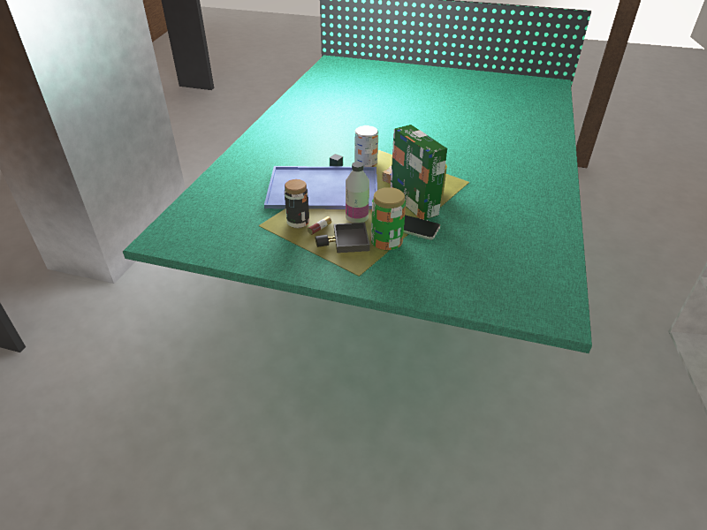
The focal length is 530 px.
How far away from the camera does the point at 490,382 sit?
1.89 meters

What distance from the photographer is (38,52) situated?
171.4 cm

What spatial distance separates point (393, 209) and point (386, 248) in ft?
0.37

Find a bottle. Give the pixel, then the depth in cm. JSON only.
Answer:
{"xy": [357, 194], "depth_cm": 136.1}

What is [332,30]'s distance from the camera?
7.915 ft

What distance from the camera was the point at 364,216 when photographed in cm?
141.3

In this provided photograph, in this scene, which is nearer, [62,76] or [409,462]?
[409,462]

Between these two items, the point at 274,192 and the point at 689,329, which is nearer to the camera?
the point at 274,192

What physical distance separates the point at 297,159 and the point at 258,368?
78.1 cm

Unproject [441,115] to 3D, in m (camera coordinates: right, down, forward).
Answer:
(0.329, -0.561, 1.969)

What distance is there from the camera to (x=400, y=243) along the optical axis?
4.350ft

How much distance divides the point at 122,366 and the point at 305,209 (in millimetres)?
1065

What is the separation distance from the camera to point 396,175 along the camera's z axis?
1471 mm

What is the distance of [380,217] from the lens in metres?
1.26

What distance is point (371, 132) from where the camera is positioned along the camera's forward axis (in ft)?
5.23

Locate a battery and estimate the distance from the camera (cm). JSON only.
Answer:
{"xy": [319, 225], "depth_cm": 137.7}

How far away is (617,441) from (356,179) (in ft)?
4.00

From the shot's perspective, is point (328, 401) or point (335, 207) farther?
point (328, 401)

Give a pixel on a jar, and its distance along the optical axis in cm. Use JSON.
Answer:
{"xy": [296, 203], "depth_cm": 134.2}

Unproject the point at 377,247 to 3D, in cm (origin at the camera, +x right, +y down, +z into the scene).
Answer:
(6.1, -4.3, 132.2)
